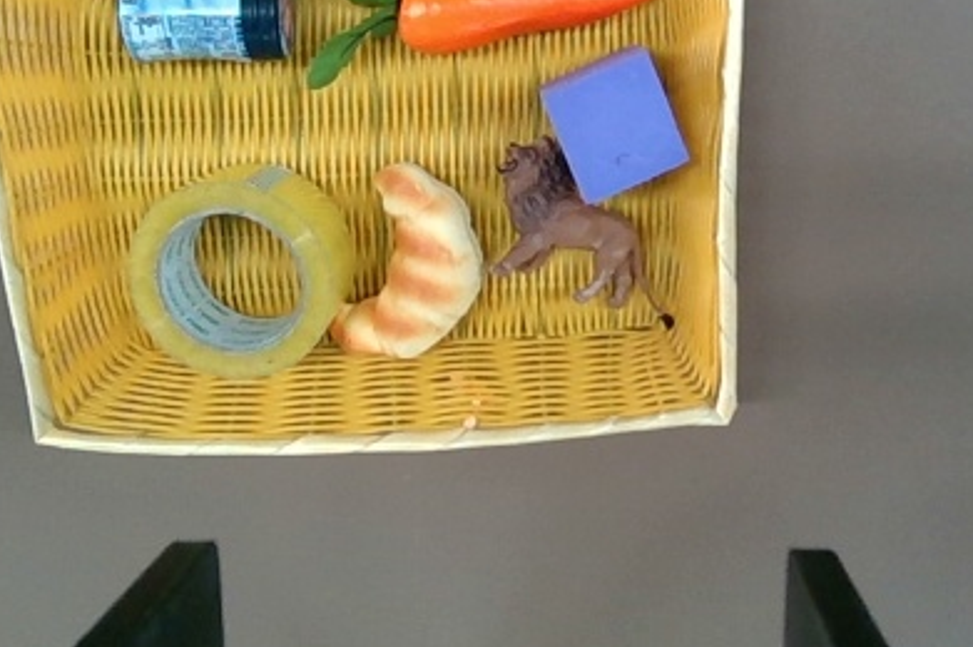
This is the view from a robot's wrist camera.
To get my fingers lined up with the yellow basket at (730, 143), which way and how far do I move sideways? Tell me briefly. About 9.4 cm to the right, I think.
How much further along its pointing direction must the tool tip go to reach the level of the yellow basket at (730, 143)? Tell me briefly. About 34.2 cm.
How should the TCP move vertically in its camera image, up or down, to point straight at the yellow basket at (730, 143)? Answer in a sentence. Shift up.
